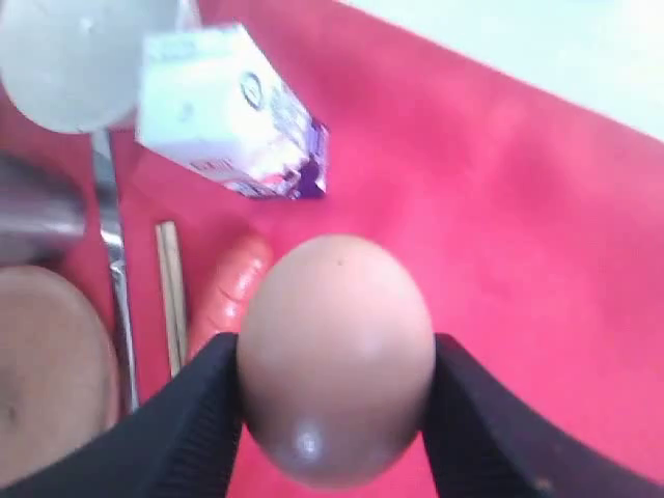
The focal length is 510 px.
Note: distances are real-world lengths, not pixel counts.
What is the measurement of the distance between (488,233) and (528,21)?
109 millimetres

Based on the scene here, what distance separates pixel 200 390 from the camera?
0.088m

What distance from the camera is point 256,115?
0.644ft

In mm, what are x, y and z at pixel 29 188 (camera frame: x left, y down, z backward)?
(170, -23, -292)

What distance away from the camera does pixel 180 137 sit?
0.194m

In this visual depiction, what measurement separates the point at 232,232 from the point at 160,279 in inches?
2.17

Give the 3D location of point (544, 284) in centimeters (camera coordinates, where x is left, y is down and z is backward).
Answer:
(-9.8, 2.6, -23.5)

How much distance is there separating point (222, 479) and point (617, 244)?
19.7 centimetres

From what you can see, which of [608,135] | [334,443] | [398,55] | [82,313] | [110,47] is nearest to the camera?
[334,443]

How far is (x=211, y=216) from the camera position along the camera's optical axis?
0.990ft

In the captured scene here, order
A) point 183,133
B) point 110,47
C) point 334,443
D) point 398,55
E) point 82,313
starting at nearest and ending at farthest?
point 334,443 < point 183,133 < point 398,55 < point 82,313 < point 110,47

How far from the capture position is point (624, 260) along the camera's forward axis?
0.224 meters

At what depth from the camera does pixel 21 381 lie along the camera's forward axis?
0.320 meters

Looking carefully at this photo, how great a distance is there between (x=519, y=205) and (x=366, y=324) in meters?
0.171

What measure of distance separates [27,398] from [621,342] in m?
0.330

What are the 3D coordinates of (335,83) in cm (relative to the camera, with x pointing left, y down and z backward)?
(-0.3, -8.0, -28.2)

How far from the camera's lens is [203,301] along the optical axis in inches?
10.66

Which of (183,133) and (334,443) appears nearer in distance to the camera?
(334,443)

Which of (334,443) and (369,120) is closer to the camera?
(334,443)

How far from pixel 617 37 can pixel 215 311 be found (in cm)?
23.7

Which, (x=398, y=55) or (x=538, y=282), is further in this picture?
(x=398, y=55)

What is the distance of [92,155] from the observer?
33.7cm

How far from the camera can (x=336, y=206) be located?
27.6 centimetres
